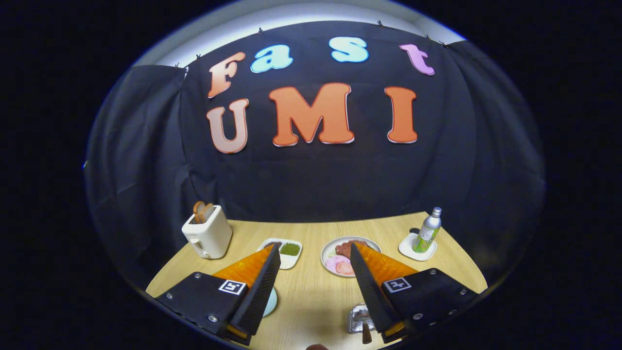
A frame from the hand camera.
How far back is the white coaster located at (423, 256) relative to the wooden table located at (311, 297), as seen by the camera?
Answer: 6.6 cm
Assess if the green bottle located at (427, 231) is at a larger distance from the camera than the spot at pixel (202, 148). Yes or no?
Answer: no
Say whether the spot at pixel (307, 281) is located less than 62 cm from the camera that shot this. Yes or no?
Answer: yes
